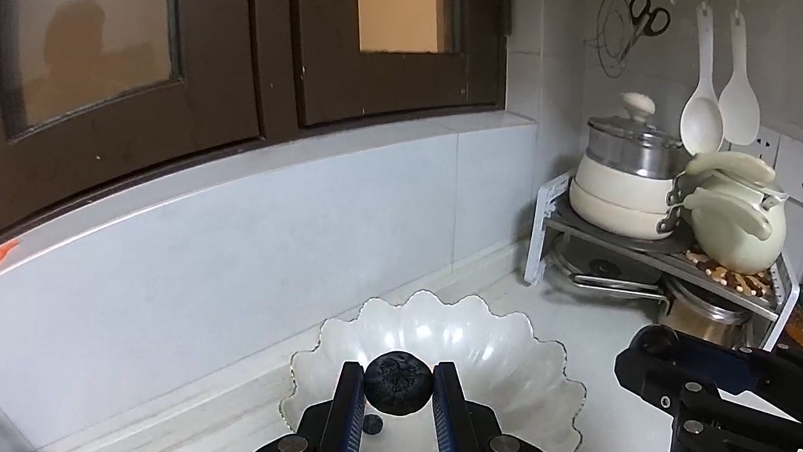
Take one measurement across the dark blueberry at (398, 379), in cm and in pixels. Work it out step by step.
True size ≈ 2.1 cm
Opposite edges: (398, 351), (398, 415)
Apparent size = 415 - 351 = 64 px
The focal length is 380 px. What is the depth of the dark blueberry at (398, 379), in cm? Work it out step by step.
Depth = focal length · true size / apparent size = 380 · 2.1 / 64 = 12.5 cm
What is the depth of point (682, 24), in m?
0.325
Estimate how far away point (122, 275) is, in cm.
26.1
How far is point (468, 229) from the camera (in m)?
0.530
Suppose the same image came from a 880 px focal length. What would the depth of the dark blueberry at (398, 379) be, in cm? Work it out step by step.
Depth = focal length · true size / apparent size = 880 · 2.1 / 64 = 28.9 cm
